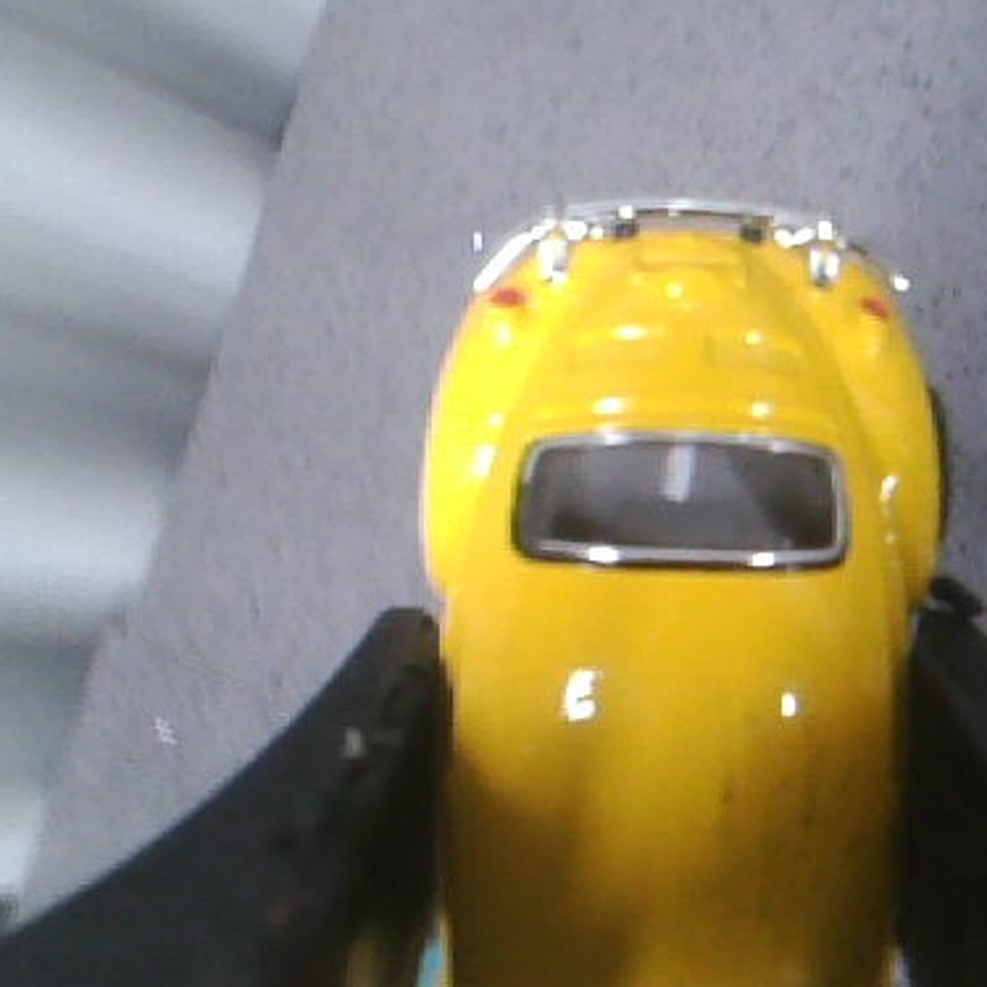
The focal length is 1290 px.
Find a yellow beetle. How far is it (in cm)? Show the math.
Position in the image: (688, 493)
Endpoints: (443, 643), (906, 643)
Apparent span = 906 - 443 = 463 px
Real span ≈ 3.7 cm
Distance from the camera = focal length · real span / apparent span = 1290 · 3.7 / 463 = 10.3 cm
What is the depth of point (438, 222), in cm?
41.9
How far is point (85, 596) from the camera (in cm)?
45.9
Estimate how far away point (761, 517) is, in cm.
9.9
